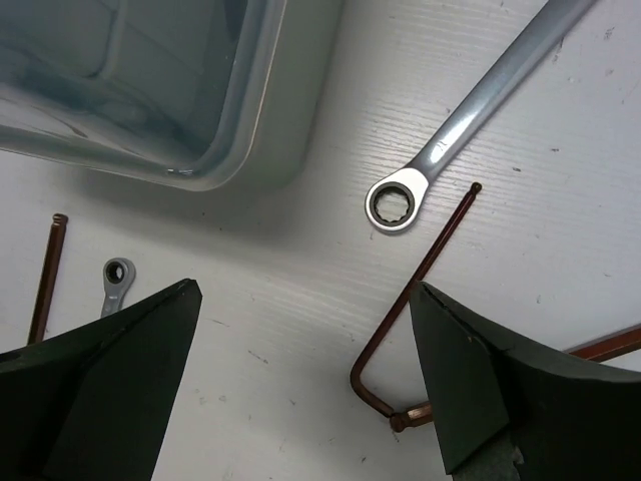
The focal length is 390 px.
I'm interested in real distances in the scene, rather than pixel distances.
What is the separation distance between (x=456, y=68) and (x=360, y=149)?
0.237 feet

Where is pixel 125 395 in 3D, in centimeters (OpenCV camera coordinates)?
(-4.8, 3.6, 9.5)

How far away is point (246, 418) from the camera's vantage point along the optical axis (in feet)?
0.858

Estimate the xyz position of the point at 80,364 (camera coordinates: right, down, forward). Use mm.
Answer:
(-48, 23, 77)

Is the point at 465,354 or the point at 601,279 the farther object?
the point at 601,279

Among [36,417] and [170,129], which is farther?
[170,129]

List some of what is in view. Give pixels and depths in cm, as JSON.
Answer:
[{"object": "reddish-brown hex key", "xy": [399, 305], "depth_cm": 23.6}]

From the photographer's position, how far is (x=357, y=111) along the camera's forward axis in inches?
9.57

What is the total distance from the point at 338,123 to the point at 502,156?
0.325 feet

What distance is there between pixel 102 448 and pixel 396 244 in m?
0.184

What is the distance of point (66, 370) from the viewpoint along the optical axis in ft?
0.238

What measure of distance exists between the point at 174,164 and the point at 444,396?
0.122 meters

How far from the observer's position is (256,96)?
0.478ft

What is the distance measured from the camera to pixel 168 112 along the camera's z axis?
139 mm

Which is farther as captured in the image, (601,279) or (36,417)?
(601,279)

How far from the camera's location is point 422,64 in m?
0.233

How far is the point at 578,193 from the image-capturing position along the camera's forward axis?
0.212 meters

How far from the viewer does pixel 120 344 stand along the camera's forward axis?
0.092 m
